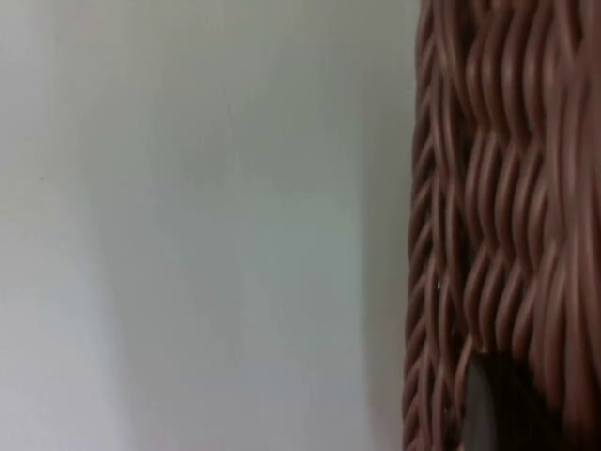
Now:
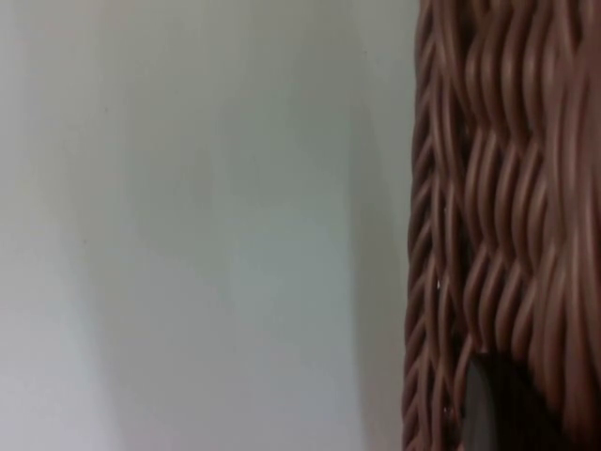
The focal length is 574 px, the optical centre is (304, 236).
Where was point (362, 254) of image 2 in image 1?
[347, 197]
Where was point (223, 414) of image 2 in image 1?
[199, 359]
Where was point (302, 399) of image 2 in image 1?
[284, 346]
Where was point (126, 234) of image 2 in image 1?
[86, 171]
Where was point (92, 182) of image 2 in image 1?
[47, 116]
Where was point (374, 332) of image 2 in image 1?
[360, 279]
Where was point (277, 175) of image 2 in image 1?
[250, 110]
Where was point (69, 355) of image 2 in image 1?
[32, 296]
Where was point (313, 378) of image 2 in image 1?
[294, 325]
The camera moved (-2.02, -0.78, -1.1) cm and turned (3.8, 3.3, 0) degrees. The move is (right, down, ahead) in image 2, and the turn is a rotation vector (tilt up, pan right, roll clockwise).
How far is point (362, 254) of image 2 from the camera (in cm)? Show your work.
Match in image 1: (347, 197)
Lens distortion: small
With the camera's turn undone = (347, 197) rotated by (-3.8, -3.3, 0) degrees = (314, 235)
Shift in x = 314 - 362 = -48 px
Pixels from centre = 314 - 304 = 10 px
Depth = (focal length · move right - pixels from centre · move ahead) / shift = (574 · (-2.02) - 10 · (-1.1)) / (-48) = (-1159.48 - (-11)) / (-48) = -1148.48 / (-48) = 23.9 cm
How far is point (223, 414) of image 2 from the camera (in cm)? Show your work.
Match in image 1: (199, 359)
Lens distortion: small
With the camera's turn undone = (199, 359) rotated by (-3.8, -3.3, 0) degrees = (162, 401)
Shift in x = 162 - 223 = -61 px
Pixels from centre = 162 - 304 = -142 px
Depth = (focal length · move right - pixels from centre · move ahead) / shift = (574 · (-2.02) - (-142) · (-1.1)) / (-61) = (-1159.48 - 156.2) / (-61) = -1315.68 / (-61) = 21.6 cm
